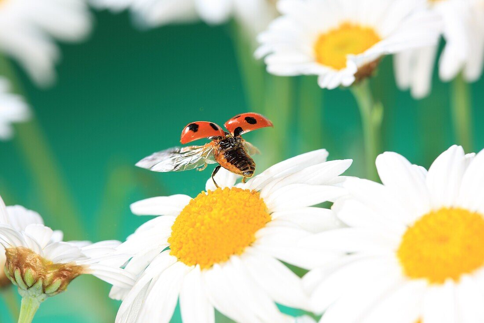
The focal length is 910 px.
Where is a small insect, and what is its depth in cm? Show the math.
Location: (213, 150)
Edges: (138, 166), (271, 125)
Apparent size = sqrt((271 - 138)**2 + (166 - 125)**2) = 139 px
Real size ~ 1.8 cm
Distance = focal length * real size / apparent size = 910 * 1.8 / 139 = 11.8 cm
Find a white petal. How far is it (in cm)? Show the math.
Location: (350, 241)
Edges: (298, 241), (398, 241)
Apparent size = 398 - 298 = 100 px
Real size ~ 1.0 cm
Distance = focal length * real size / apparent size = 910 * 1.0 / 100 = 9.1 cm
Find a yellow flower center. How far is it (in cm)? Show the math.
Location: (217, 226)
Edges: (170, 252), (262, 200)
Apparent size = sqrt((262 - 170)**2 + (252 - 200)**2) = 106 px
Real size ~ 1.2 cm
Distance = focal length * real size / apparent size = 910 * 1.2 / 106 = 10.3 cm
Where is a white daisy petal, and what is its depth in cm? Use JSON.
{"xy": [300, 196], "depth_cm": 10.3}
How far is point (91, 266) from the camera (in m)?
0.103
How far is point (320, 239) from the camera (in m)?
0.093
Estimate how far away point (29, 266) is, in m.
0.103
